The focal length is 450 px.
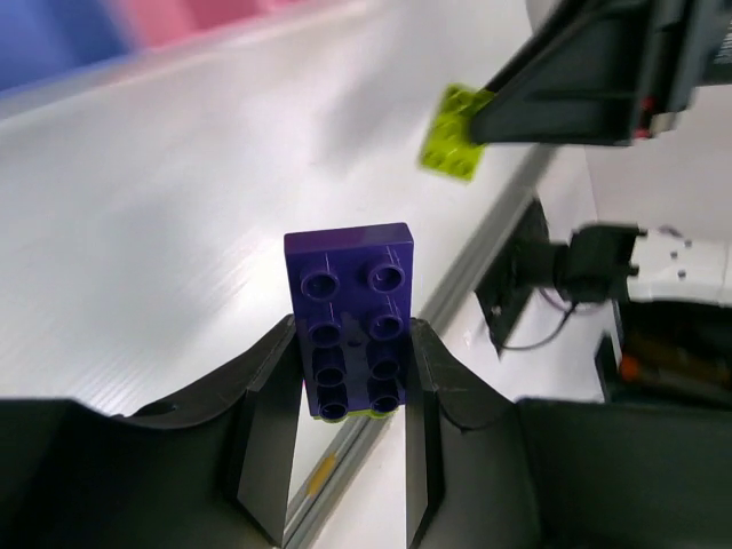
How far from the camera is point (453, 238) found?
49.9cm

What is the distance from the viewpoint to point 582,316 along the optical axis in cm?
82.0

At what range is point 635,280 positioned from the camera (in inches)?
18.22

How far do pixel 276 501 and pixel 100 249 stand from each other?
201 millimetres

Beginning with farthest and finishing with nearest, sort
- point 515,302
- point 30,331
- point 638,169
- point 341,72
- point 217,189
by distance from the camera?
point 638,169, point 515,302, point 341,72, point 217,189, point 30,331

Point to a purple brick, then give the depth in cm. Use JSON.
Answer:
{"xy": [349, 280], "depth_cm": 11.2}

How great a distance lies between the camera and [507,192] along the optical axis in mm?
582

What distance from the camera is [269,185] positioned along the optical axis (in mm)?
321

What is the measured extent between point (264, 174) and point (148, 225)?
0.293 feet

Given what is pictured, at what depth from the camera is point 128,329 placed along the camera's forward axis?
0.260 metres

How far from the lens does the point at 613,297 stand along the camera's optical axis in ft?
1.603

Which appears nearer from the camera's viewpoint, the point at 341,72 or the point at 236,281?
the point at 236,281

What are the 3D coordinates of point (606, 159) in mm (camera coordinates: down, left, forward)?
(-194, -392, 726)

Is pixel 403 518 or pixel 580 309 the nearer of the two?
pixel 403 518

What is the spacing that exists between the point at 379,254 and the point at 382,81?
33.2 cm

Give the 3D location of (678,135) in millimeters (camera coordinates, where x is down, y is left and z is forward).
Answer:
(-207, -451, 640)

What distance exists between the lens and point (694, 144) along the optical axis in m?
0.638

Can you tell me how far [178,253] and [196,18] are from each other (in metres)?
0.141
